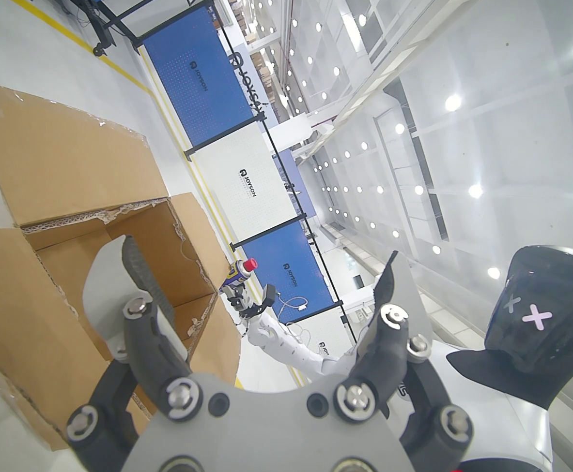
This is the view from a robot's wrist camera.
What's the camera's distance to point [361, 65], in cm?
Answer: Approx. 497.2 cm
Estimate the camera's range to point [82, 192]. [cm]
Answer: Approx. 23.2 cm
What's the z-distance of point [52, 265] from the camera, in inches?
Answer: Approx. 12.0 in
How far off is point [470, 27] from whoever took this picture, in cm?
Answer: Approx. 339.2 cm
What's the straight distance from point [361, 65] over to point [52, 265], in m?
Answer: Approx. 6.260 m
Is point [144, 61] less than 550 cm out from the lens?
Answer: Yes
